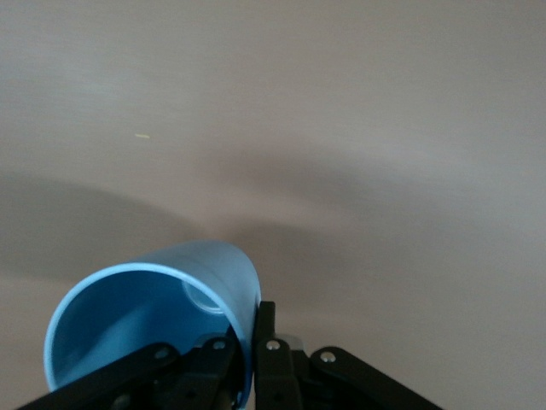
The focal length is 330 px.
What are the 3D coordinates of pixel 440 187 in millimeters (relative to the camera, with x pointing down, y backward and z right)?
(-19, -299, 150)

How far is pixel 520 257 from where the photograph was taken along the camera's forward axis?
1.096 ft

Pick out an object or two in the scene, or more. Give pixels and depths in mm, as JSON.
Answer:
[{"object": "cup", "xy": [144, 312], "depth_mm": 179}]

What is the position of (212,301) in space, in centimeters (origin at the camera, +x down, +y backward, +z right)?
(6.4, -22.6, -4.3)

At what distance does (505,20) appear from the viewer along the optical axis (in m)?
0.273

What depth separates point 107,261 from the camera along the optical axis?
10.28 inches

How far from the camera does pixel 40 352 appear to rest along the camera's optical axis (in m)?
0.268

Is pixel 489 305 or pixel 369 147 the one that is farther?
pixel 489 305

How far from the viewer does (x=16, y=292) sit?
0.833 ft

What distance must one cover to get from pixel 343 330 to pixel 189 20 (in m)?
0.291

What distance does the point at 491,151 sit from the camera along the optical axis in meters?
0.300

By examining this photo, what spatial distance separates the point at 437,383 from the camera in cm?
35.3

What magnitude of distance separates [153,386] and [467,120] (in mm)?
307

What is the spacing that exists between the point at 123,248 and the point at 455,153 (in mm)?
295

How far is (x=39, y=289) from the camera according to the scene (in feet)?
0.842

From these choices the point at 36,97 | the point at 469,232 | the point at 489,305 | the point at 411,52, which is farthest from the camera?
the point at 489,305

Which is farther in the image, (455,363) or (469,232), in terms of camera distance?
(455,363)

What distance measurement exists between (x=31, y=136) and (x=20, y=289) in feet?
0.391
